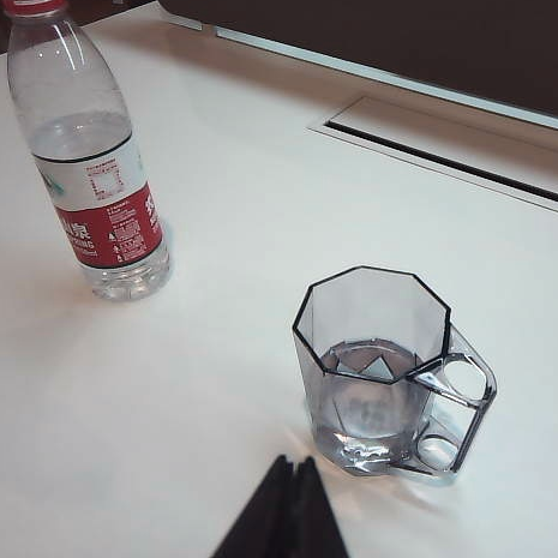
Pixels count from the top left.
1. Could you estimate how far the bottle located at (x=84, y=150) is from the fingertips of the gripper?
Looks like 30 centimetres.
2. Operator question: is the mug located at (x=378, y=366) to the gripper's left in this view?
No.
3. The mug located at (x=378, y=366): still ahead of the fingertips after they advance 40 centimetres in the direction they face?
No.
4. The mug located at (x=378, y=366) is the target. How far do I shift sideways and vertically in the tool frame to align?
Move the gripper 2 centimetres right and 14 centimetres down.
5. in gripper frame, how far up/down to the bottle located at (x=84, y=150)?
The gripper should go 3 centimetres down.
